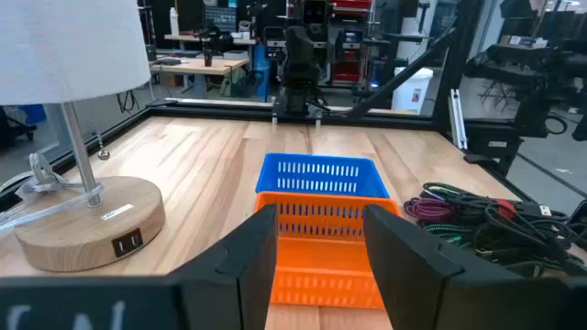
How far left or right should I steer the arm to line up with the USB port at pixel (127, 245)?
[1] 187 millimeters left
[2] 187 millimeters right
1

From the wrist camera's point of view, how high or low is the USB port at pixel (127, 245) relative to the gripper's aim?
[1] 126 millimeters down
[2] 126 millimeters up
1

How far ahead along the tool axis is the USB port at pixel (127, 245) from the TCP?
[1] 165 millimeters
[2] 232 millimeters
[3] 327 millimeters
1

